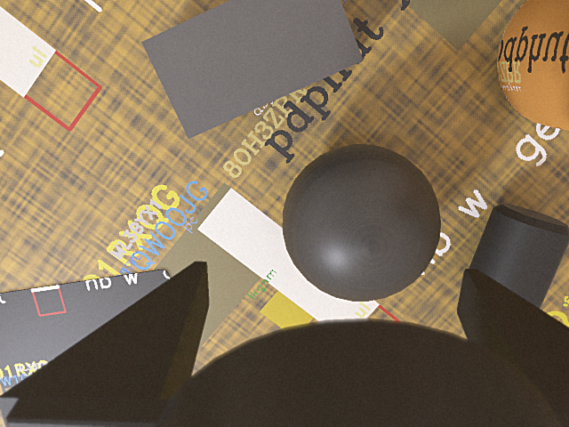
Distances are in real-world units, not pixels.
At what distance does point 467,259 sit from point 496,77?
2.97 inches

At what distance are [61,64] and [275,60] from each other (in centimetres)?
8.9

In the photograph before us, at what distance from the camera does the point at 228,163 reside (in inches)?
8.56

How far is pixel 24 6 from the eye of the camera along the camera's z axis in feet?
0.659

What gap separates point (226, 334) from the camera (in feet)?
0.780

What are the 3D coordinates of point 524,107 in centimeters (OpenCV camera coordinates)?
(8.8, -3.9, 19.6)

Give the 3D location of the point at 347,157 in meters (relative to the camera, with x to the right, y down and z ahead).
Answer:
(0.021, -0.019, 0.179)

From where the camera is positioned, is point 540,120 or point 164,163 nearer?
point 540,120

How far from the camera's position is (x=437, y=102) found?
0.212 metres

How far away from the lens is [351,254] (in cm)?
16.9

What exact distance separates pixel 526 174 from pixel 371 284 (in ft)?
0.306

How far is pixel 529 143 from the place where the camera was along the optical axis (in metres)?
0.217

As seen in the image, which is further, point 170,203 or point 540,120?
point 170,203

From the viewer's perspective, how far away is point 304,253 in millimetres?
179

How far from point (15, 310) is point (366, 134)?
0.551ft

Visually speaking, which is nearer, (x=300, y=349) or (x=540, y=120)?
(x=300, y=349)

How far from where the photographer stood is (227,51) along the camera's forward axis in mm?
173
